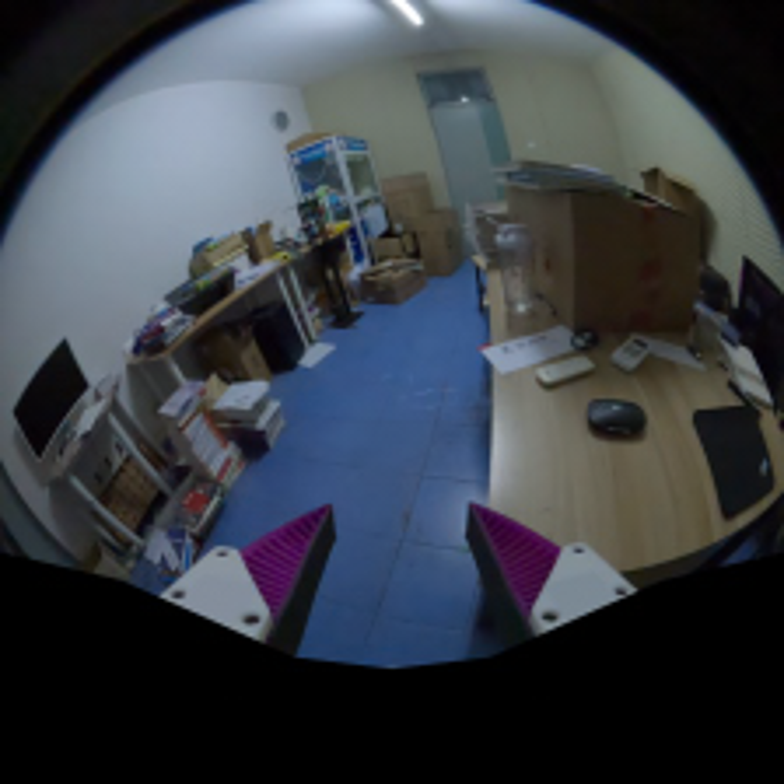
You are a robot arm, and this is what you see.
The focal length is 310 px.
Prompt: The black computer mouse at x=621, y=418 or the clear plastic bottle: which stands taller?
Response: The clear plastic bottle.

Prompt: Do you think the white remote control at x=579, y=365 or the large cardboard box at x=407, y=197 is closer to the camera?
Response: The white remote control.

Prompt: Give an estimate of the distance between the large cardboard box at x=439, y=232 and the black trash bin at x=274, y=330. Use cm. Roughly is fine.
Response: Approx. 189 cm.

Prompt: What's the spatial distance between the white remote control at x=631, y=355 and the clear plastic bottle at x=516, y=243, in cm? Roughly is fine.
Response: Approx. 33 cm.

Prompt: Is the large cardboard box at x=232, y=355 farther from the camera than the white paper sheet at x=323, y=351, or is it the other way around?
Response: The white paper sheet.

